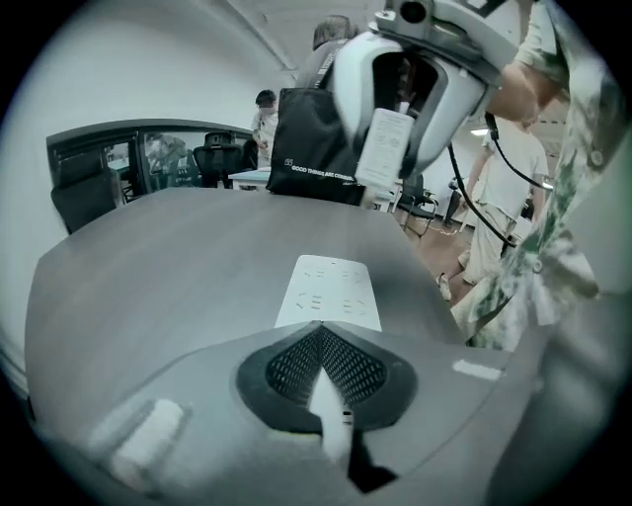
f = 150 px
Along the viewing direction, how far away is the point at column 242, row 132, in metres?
1.817 m
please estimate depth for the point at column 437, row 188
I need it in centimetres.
289.9 cm
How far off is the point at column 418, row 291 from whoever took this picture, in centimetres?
17.7 cm
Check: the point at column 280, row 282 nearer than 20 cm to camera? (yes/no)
yes
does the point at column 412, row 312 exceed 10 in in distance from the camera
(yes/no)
no
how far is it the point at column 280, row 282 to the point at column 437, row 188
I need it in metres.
4.365 m
